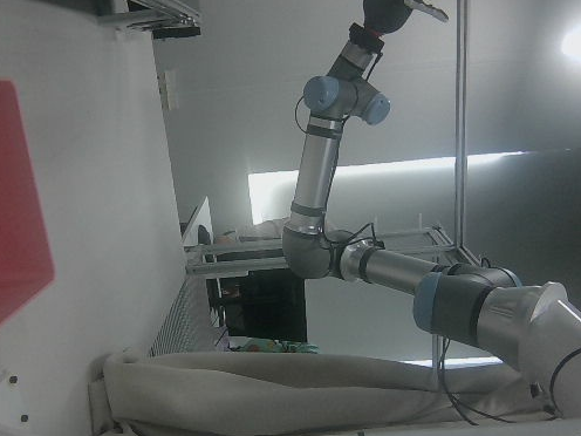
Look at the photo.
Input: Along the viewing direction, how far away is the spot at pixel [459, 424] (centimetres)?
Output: 96.1 cm.
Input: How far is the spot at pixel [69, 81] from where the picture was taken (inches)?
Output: 39.3 in.
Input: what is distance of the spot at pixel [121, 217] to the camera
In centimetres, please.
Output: 121.2 cm.
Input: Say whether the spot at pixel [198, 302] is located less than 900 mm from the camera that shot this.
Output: Nope.
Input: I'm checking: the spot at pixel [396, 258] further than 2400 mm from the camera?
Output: Nope.
